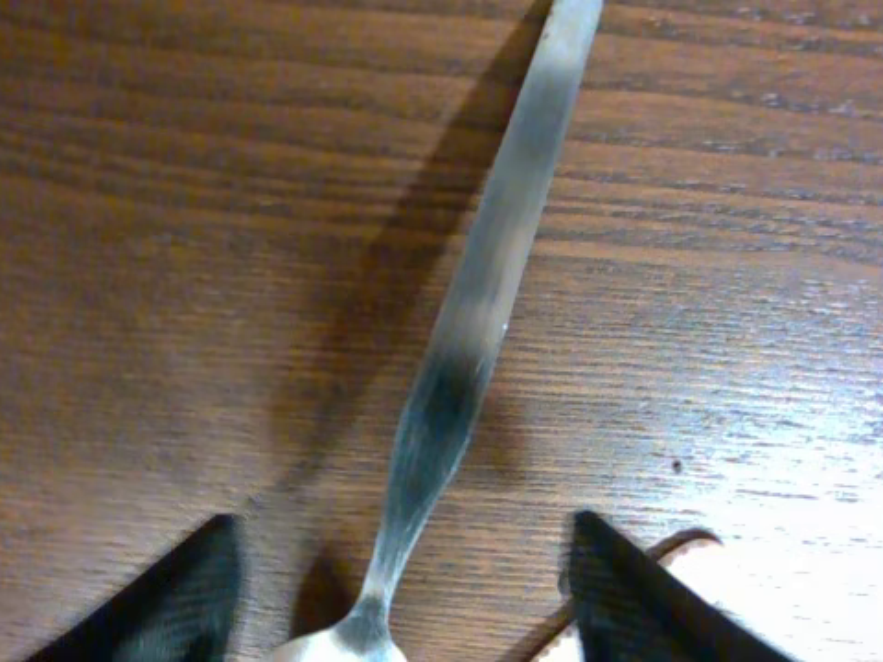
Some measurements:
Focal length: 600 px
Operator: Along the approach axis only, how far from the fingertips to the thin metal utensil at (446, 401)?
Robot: 1.7 cm
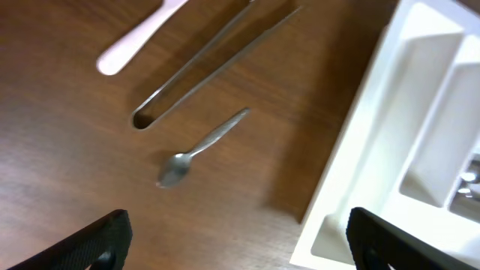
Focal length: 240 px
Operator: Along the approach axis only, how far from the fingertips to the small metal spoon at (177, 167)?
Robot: 16.7 cm
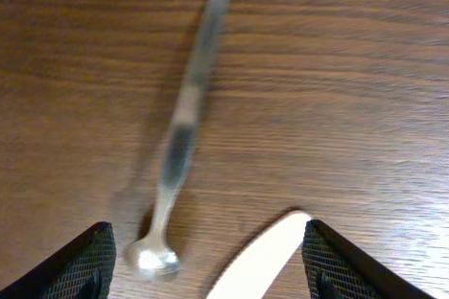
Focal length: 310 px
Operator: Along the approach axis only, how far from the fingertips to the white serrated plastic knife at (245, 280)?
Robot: 3.6 cm
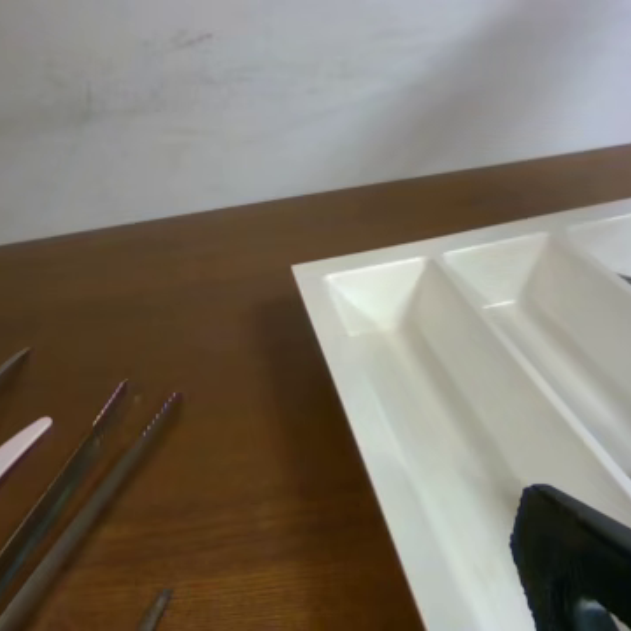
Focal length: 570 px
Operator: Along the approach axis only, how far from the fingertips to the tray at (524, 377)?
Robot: 16.9 cm
